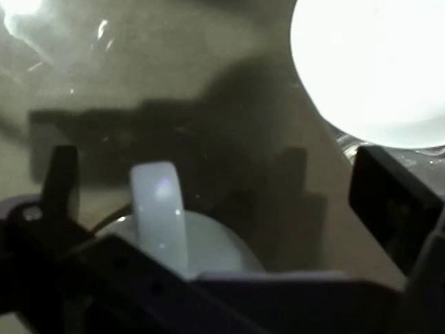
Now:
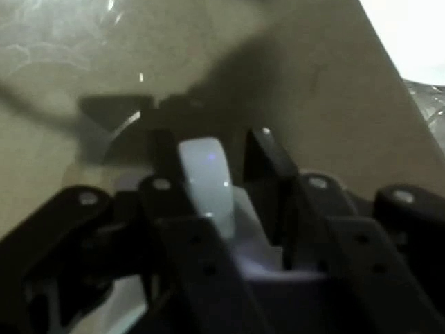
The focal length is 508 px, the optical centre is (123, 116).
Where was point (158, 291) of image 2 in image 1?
on the gripper
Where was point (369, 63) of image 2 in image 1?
[319, 151]
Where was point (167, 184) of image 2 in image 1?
on the gripper
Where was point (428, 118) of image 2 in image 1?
hidden
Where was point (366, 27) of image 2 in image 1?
[314, 116]
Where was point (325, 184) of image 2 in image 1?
on the gripper
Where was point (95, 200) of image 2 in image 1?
on the gripper
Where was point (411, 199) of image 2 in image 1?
on the gripper
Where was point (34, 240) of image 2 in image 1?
on the gripper
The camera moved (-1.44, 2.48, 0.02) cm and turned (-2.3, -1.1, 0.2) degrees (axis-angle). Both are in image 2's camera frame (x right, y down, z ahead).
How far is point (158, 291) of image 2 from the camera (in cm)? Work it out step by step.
In image 1: it moves with the camera, so can't triangulate
Estimated depth ≈ 10.4 cm
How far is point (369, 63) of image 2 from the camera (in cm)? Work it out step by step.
In image 1: (319, 151)
Lens distortion: small
Without the rotation = (319, 151) rotated by (2.3, 1.1, -0.2) degrees = (330, 130)
Shift in y = 130 - 63 = 67 px
Pixels from centre = 130 - 116 = 14 px
Depth = (focal length × move down - pixels from centre × move ahead) / shift = (508 × 2.48 - 14 × 0.02) / 67 = (1259.84 - 0.28) / 67 = 1259.56 / 67 = 18.8 cm
